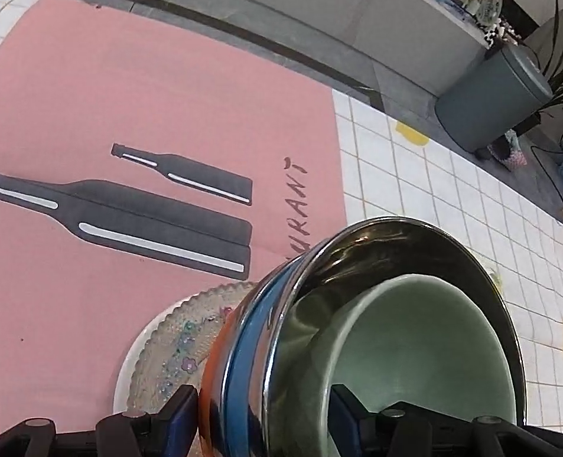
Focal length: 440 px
1. Is point (61, 135) less than 20 inches from the camera? True or false?
True
2. Could you estimate how far point (201, 184) is from the camera? (Unit: inches) Leave out the unit.
11.2
3. Distance of point (208, 297) from the lens? (Unit: inches) Leave out the unit.
8.8
4. Estimate how far from the lens point (180, 426) is. (Unit: inches) Leave out the unit.
4.1
5. depth from camera for point (561, 127)
(Unit: inches) Leave out the unit.
78.1
6. Depth reading at point (140, 175)? (Unit: inches) Leave out the unit.
10.4
